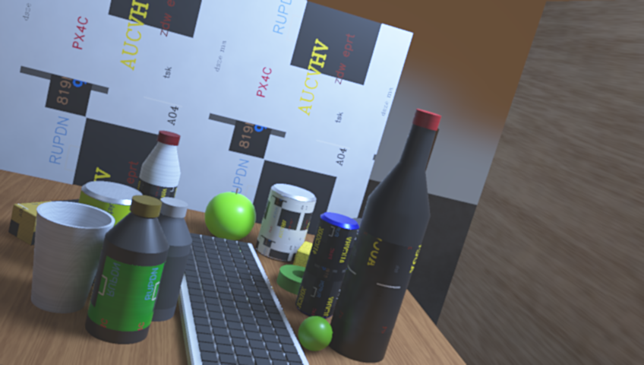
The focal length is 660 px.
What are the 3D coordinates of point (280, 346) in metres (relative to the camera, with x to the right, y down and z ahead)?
(-0.046, 0.181, 0.727)

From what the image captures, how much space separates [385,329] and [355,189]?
2.209ft

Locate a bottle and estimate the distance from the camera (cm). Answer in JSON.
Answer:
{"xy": [385, 251], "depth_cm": 74.9}

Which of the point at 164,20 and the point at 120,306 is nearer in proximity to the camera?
the point at 120,306

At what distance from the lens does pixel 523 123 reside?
120.5 cm

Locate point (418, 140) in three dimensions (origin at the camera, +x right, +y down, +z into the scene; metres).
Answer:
(0.109, -0.048, 0.747)

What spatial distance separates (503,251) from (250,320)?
0.580m

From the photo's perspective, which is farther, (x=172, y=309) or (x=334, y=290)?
(x=334, y=290)

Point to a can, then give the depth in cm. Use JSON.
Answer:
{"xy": [285, 222], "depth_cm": 102.1}

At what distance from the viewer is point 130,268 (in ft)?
2.116

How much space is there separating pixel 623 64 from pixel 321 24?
0.588m

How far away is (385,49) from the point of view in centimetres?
136.5

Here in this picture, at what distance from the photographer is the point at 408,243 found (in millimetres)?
750

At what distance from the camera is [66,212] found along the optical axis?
72.3 cm

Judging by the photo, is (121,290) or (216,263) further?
(216,263)

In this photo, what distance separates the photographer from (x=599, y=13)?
3.475 ft

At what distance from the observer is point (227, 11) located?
1283mm

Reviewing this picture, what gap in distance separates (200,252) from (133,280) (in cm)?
28.8

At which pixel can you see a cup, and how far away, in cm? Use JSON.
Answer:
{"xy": [67, 254], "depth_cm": 66.8}

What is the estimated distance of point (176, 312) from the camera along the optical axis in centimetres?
76.6
